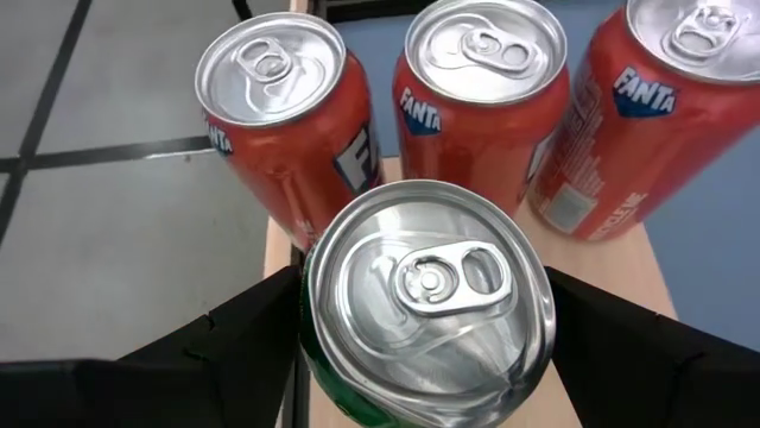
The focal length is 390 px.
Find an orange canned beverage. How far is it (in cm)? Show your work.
Position in the image: (280, 79)
Edge pixels: (233, 167), (359, 64)
Apparent size = sqrt((359 - 233)**2 + (167 - 64)**2) = 163 px
True size ~ 5.9 cm
Depth = focal length * true size / apparent size = 390 * 5.9 / 163 = 14.1 cm
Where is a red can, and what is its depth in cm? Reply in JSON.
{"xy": [663, 111], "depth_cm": 12.6}
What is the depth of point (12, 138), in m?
1.483
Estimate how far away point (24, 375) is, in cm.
3.5
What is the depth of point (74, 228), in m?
1.299
